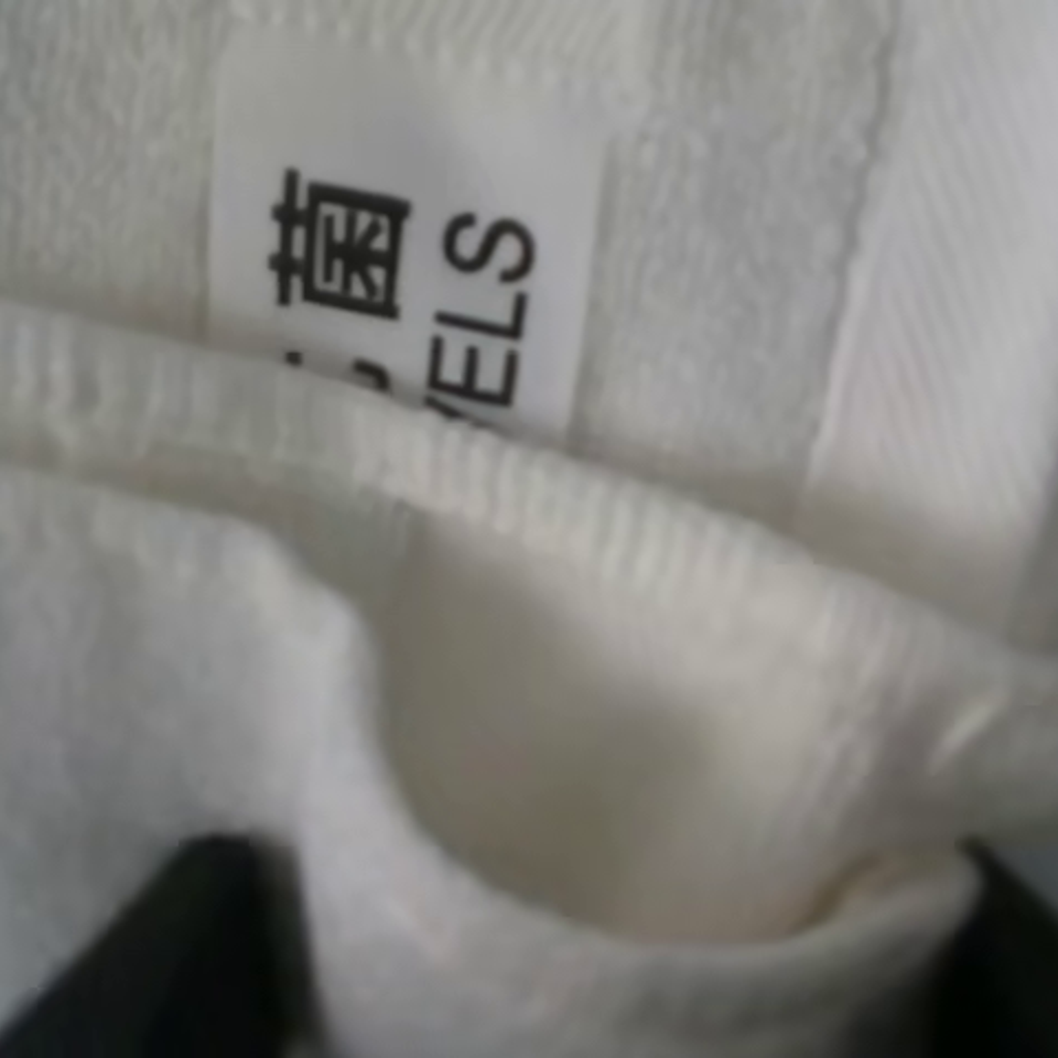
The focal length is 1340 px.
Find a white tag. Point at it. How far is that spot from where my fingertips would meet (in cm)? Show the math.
Where the fingertips would meet: pixel (563, 866), depth ≈ 12.0 cm
White tag: pixel (411, 252), depth ≈ 10.5 cm
Ahead = object depth - fingertip depth = 10.5 - 12.0 = -1.5 cm
Right of the fingertips ≈ -1.2 cm
Down from the fingertips ≈ -5.2 cm
Total distance = sqrt(ahead^2 + right^2 + down^2) = sqrt((-1.5)^2 + (-1.2)^2 + (-5.2)^2) = 5.5 cm
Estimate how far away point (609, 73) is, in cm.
10.0
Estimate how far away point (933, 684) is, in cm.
10.0
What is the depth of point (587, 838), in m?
0.109
